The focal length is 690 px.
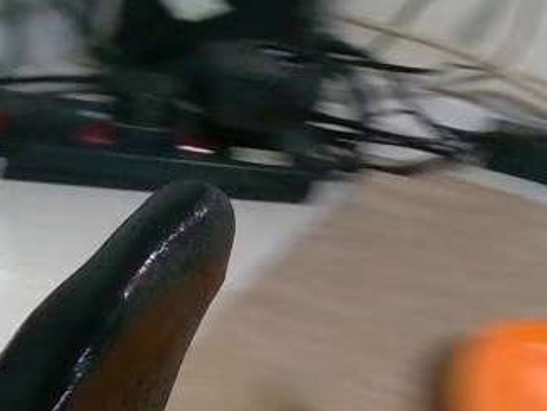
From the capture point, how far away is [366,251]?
362mm

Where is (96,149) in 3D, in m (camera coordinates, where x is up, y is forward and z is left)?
(0.032, 0.400, 0.100)

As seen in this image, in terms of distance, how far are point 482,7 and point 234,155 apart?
0.967ft

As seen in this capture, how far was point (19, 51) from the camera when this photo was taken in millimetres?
581

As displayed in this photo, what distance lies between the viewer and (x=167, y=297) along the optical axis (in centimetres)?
8.2

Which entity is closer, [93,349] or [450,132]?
[93,349]

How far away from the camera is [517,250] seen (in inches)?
15.41

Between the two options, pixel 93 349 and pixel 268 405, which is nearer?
pixel 93 349

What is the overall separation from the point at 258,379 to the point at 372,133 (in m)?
0.290

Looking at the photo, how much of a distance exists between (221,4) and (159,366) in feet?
1.616

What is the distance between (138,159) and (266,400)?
8.28 inches

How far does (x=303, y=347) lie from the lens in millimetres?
265

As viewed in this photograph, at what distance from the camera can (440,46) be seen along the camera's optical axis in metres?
0.597

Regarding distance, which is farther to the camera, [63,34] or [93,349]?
[63,34]

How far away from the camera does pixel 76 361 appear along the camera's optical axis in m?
0.065

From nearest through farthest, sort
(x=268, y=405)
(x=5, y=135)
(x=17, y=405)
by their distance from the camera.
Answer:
1. (x=17, y=405)
2. (x=268, y=405)
3. (x=5, y=135)

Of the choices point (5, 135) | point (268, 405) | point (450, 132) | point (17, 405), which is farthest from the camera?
point (450, 132)

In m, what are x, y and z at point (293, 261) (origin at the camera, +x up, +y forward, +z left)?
(-0.028, 0.338, -0.010)

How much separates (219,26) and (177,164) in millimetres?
180

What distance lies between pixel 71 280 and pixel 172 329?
0.048 feet

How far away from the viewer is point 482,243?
393 millimetres

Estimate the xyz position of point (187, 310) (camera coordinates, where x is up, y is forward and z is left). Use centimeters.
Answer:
(-1.4, 9.0, 1.1)

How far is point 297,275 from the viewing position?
0.326m
